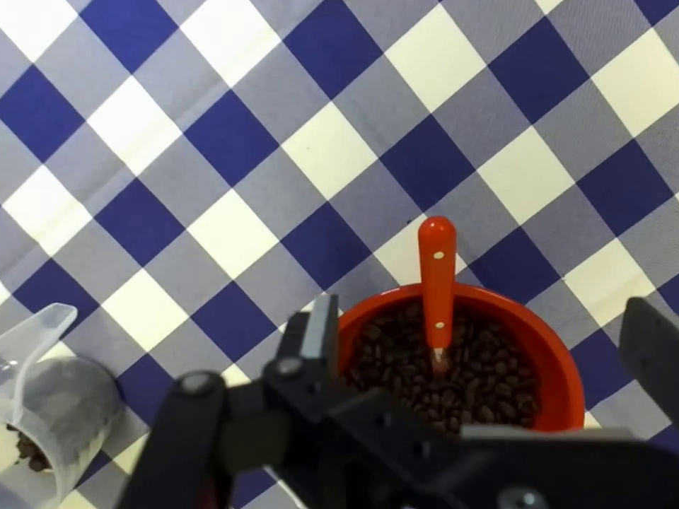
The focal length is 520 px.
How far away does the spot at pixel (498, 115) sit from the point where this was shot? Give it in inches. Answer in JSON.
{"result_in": 11.6}
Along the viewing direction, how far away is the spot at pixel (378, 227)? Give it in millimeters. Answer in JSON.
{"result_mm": 320}
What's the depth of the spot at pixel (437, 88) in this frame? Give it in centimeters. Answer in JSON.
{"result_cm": 29.5}
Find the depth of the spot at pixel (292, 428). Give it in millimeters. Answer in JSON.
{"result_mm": 114}
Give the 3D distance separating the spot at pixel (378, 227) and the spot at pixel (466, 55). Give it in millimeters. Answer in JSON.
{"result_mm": 111}
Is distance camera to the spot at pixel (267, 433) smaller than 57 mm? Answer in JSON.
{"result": false}
